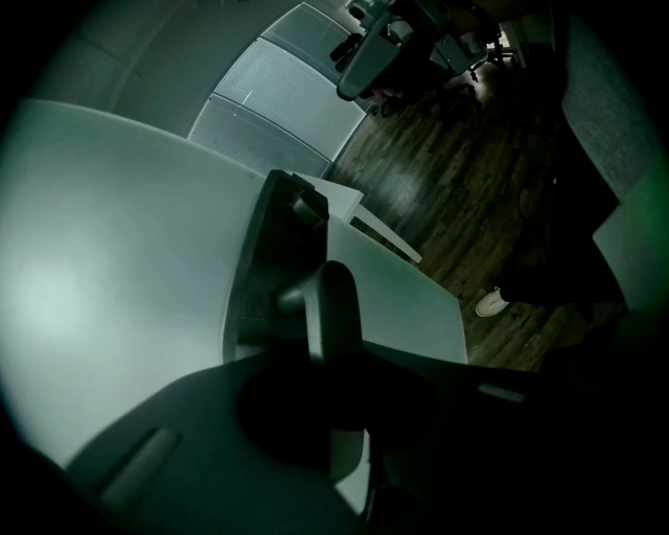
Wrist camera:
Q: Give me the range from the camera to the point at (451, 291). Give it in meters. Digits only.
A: 0.77
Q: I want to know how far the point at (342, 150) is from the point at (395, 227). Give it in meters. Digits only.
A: 1.92
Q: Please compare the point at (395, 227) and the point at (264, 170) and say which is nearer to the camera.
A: point at (395, 227)
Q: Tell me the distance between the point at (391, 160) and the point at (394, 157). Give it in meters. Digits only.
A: 0.05
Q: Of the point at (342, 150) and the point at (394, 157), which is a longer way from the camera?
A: point at (342, 150)
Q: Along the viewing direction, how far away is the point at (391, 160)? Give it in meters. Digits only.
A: 1.38
